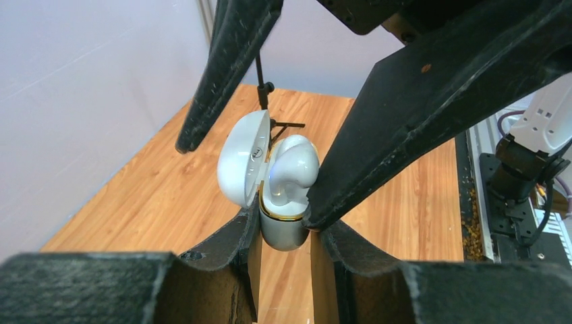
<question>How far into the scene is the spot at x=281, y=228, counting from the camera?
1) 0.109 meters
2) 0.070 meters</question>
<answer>1</answer>
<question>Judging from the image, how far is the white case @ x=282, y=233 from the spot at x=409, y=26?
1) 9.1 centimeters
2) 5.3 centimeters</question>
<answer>1</answer>
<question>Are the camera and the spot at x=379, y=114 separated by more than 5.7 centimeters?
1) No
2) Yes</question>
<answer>2</answer>
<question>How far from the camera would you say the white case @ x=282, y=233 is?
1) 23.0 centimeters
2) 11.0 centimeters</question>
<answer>2</answer>
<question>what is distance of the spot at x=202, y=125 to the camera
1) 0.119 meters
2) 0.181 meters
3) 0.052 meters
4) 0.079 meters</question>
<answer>4</answer>
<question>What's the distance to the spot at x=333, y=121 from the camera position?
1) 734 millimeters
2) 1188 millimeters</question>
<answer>1</answer>
